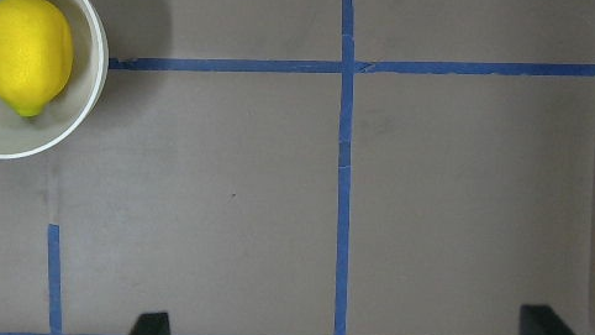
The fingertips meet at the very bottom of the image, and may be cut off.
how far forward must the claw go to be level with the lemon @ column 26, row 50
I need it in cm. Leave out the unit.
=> 26.9
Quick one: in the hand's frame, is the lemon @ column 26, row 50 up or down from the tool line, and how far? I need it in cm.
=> up: 7.9
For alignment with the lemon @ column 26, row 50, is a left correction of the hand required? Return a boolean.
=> true
